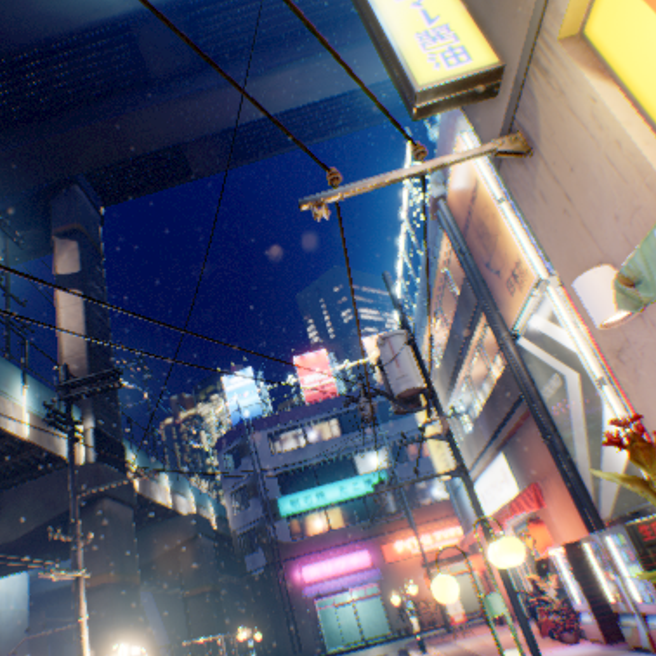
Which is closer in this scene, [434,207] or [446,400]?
[434,207]

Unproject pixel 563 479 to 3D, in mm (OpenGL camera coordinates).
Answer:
(5326, -3513, -13412)

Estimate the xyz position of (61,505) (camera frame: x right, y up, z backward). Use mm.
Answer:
(-10283, -6861, -20325)

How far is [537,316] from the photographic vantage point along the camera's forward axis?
12.6m

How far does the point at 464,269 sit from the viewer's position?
16.0 metres

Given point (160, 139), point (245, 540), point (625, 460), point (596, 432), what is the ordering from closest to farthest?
point (625, 460) < point (596, 432) < point (160, 139) < point (245, 540)

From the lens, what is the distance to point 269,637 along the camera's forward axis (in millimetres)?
35980

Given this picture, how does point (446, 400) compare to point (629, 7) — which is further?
point (446, 400)

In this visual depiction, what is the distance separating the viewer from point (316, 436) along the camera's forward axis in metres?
40.8

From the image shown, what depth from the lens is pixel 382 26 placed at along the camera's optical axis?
6000 millimetres

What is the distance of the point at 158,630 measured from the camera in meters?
59.7

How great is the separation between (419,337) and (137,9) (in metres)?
18.1

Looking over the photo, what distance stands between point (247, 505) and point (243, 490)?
45.8 inches

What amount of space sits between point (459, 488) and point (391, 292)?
47.5 feet

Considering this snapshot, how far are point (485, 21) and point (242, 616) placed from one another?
72887mm

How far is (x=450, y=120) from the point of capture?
48.6ft

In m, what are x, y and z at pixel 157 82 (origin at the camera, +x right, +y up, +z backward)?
(-8.22, 11.67, -25.81)

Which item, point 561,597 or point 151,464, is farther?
point 151,464

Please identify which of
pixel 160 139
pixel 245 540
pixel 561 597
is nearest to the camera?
pixel 561 597

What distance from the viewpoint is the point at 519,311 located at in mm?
13480

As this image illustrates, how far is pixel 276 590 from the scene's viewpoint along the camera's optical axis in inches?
1408

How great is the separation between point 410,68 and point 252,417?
37.4 metres

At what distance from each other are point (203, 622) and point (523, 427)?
23.8m
